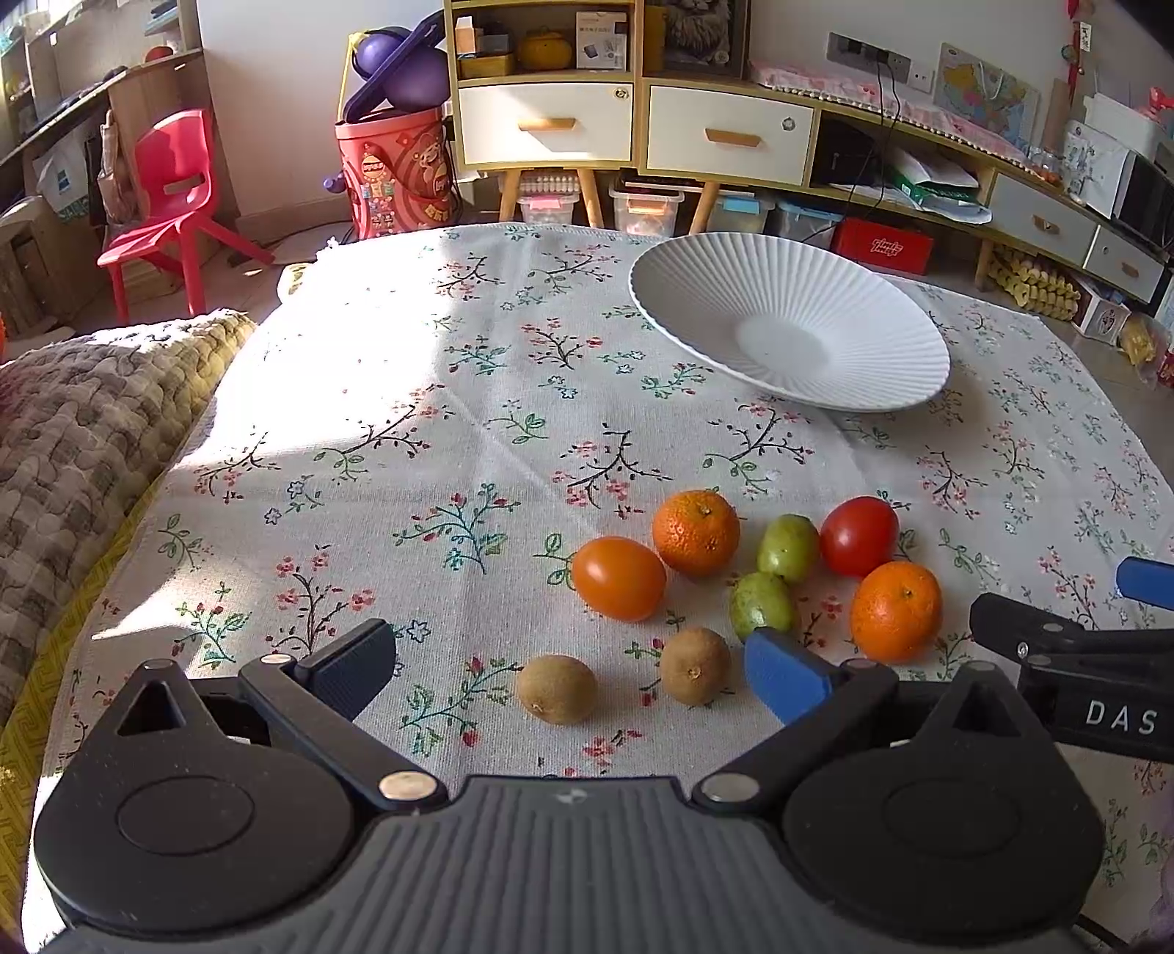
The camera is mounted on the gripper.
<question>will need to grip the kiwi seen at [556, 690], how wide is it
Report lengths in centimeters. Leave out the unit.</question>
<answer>2.7</answer>
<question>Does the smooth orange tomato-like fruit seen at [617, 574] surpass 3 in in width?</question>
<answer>Nope</answer>
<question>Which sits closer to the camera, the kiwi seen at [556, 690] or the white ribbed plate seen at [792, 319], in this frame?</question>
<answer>kiwi</answer>
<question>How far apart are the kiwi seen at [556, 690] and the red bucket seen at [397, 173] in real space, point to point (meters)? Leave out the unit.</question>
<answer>1.190</answer>
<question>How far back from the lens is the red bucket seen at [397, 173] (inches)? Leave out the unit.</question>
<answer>39.0</answer>
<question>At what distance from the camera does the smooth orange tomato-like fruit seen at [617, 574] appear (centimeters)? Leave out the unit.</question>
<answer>19.5</answer>
